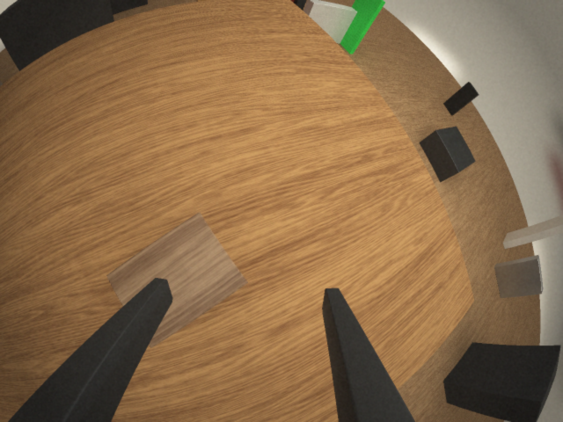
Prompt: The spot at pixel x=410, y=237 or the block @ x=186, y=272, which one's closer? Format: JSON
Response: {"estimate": "block @ x=186, y=272"}

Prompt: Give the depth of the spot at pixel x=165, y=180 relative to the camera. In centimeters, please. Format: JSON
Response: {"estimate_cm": 20.4}

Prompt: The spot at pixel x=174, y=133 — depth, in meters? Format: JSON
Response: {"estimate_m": 0.221}

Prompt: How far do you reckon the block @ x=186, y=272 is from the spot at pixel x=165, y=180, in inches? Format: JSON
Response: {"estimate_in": 4.7}

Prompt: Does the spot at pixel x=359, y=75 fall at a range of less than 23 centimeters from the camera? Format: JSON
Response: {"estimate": false}

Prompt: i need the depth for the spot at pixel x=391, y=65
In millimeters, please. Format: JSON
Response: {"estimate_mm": 1938}

